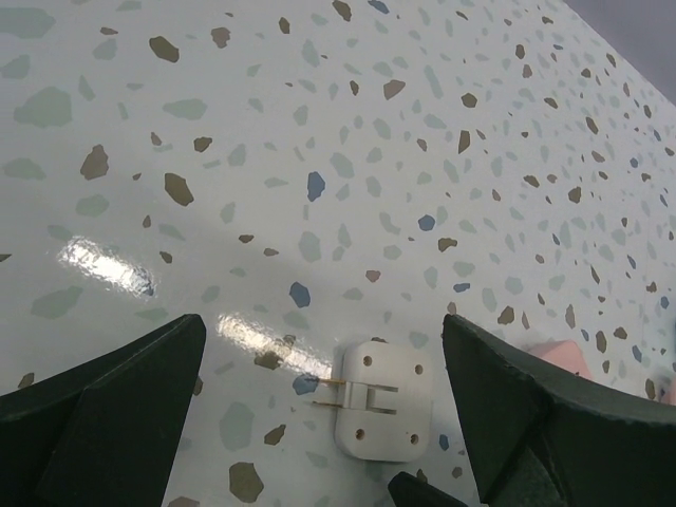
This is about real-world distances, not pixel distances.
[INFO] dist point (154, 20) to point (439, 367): 28.6cm
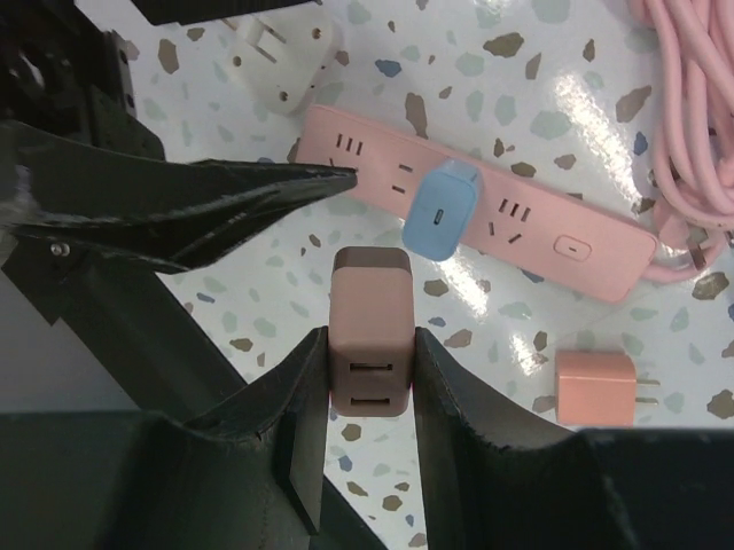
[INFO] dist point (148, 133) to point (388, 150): 12.0cm
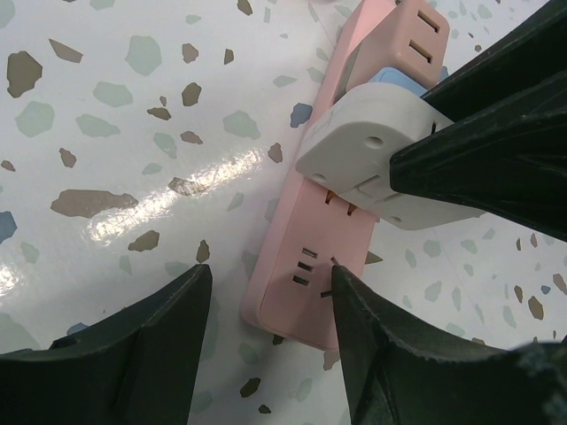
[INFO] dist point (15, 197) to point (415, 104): 14.8cm
